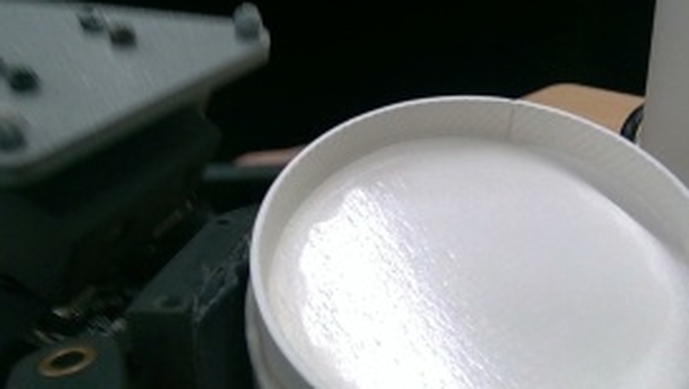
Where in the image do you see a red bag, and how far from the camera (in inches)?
I'd need a view that shows the red bag, and this one doesn't.
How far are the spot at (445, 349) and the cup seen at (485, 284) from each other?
Around 0.5 inches, point to point.
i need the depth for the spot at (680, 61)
About 6.9 inches.
